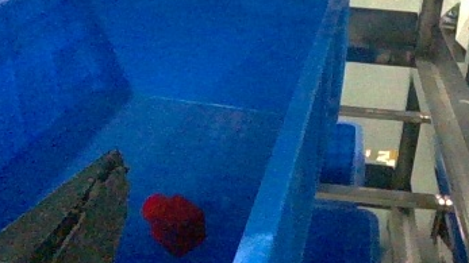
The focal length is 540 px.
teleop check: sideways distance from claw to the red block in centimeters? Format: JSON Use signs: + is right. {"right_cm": -11.8}
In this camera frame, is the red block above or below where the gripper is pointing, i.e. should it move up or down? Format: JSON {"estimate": "down"}
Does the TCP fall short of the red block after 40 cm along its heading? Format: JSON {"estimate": false}
